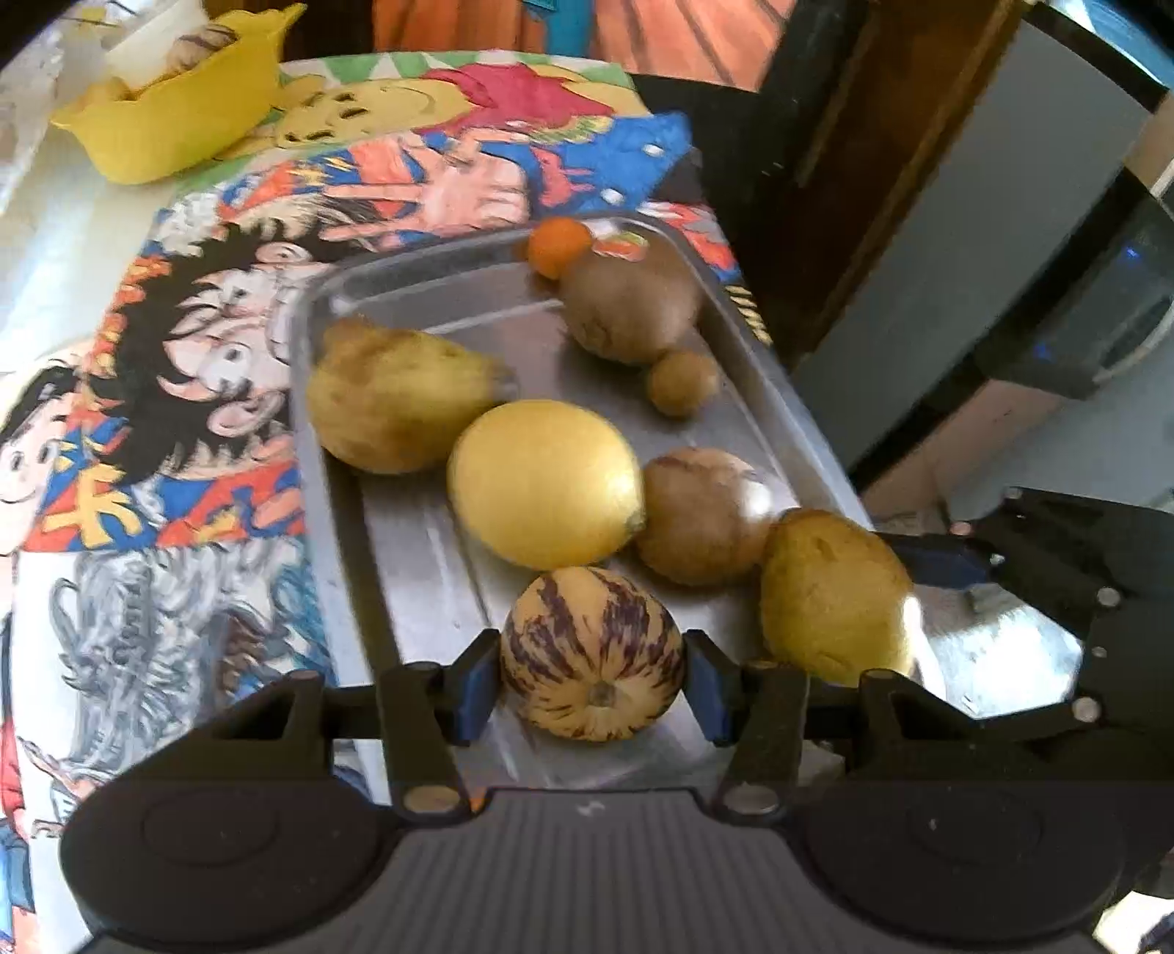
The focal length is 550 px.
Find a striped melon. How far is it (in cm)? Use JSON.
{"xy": [593, 657], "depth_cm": 12.2}
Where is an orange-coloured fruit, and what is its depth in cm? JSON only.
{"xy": [560, 240], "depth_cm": 23.0}
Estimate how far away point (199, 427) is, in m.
0.189
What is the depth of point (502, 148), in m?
0.274
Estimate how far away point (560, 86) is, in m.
0.370
